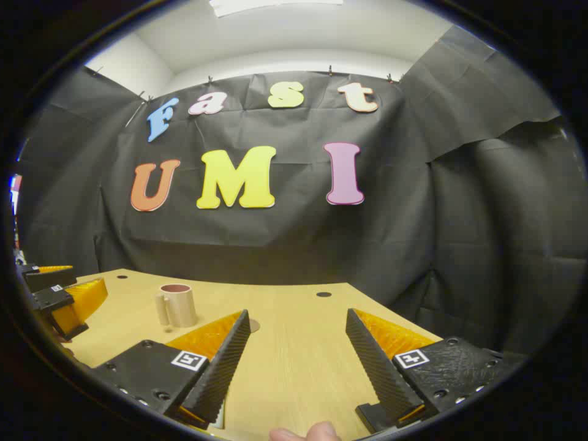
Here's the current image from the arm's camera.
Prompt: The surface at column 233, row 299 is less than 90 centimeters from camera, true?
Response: Yes.

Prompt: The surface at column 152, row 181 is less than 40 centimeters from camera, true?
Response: No.

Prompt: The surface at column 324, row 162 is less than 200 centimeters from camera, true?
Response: Yes.

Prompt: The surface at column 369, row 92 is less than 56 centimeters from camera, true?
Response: No.

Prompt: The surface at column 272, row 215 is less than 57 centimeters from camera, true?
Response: No.

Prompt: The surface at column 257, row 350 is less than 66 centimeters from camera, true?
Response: Yes.

